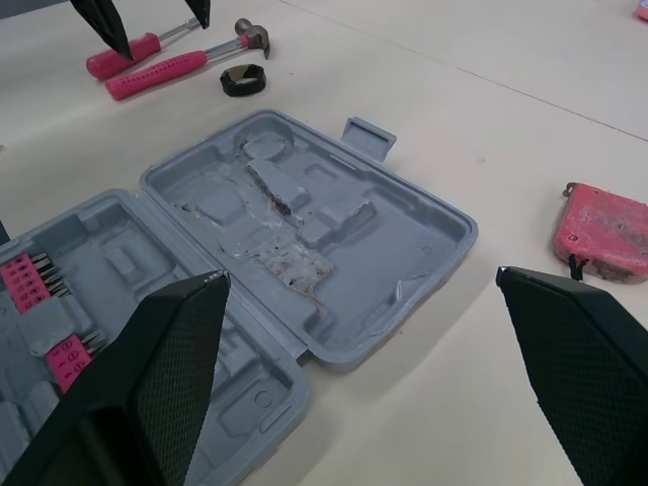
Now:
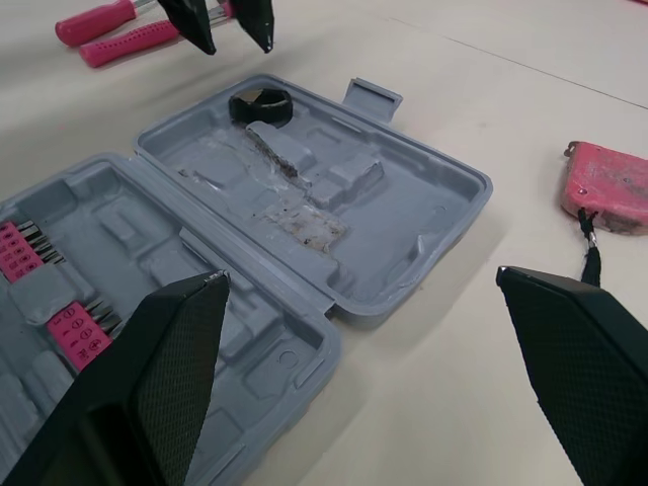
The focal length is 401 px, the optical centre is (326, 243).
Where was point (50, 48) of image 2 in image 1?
[81, 80]
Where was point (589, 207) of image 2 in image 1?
[579, 254]
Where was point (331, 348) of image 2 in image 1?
[298, 395]
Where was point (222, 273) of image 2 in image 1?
on the gripper
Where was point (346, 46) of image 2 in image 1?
[356, 76]
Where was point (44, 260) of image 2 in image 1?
[51, 292]
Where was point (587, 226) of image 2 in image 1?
[577, 273]
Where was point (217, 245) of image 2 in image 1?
hidden
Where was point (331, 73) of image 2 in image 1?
[338, 105]
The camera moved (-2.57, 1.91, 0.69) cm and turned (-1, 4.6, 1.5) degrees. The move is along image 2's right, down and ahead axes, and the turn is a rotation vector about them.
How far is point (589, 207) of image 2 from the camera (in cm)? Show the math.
In image 1: (579, 254)
Lens distortion: small
With the camera's turn undone = (579, 254) rotated by (1, -4.6, -1.5) degrees = (536, 241)
Parallax in x = 536 - 589 = -53 px
Pixels from centre = 536 - 326 = 210 px
Depth = (focal length * move right - pixels from centre * move ahead) / parallax = (401 * (-2.57) - 210 * 0.69) / (-53) = (-1030.57 - 144.9) / (-53) = -1175.47 / (-53) = 22.2 cm
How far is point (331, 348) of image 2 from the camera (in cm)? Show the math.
In image 1: (298, 395)
Lens distortion: small
With the camera's turn undone = (298, 395) rotated by (1, -4.6, -1.5) degrees = (270, 389)
Parallax in x = 270 - 331 = -61 px
Pixels from centre = 270 - 326 = -56 px
Depth = (focal length * move right - pixels from centre * move ahead) / parallax = (401 * (-2.57) - (-56) * 0.69) / (-61) = (-1030.57 - (-38.64)) / (-61) = -991.93 / (-61) = 16.3 cm
